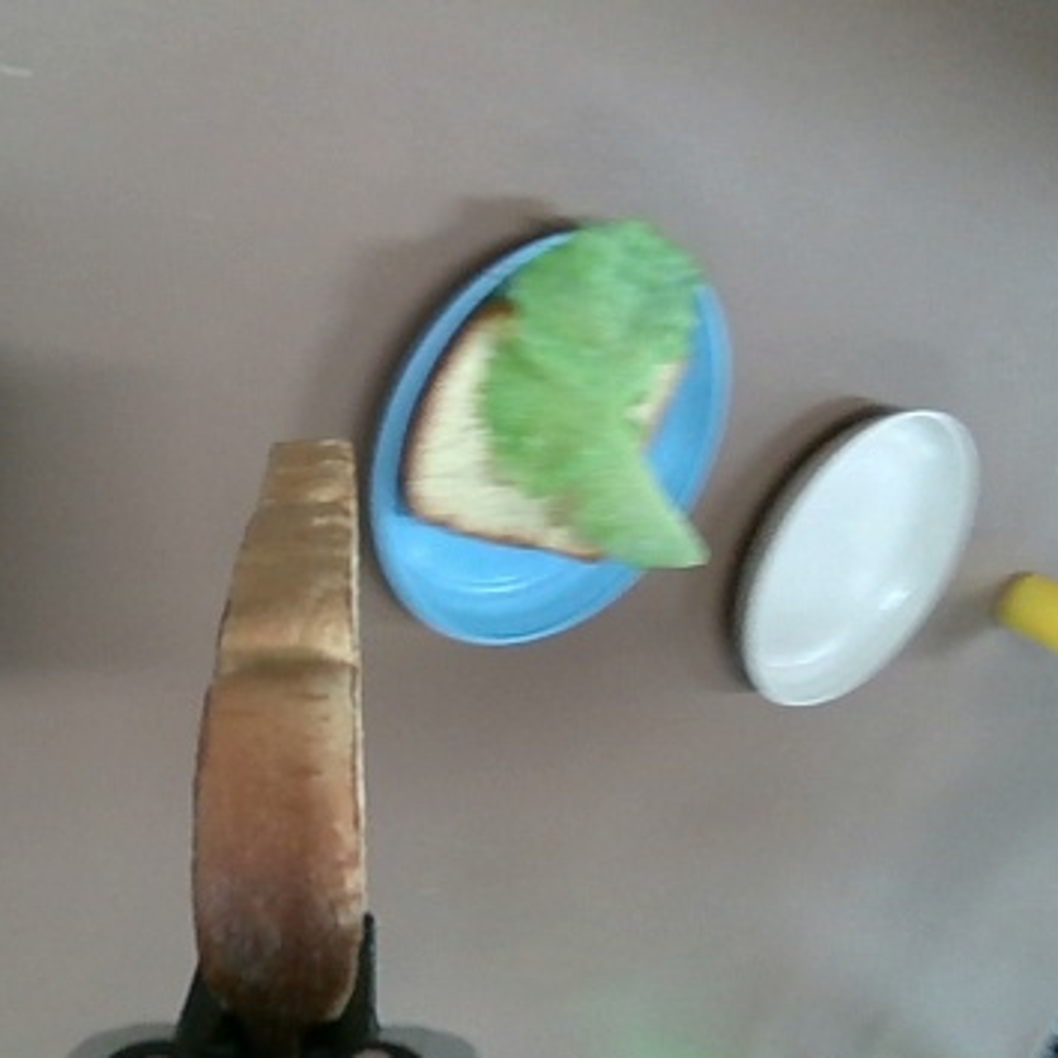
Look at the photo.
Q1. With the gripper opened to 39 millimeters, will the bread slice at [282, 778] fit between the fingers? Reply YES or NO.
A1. YES

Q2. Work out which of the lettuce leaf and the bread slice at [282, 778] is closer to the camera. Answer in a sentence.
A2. The bread slice is in front.

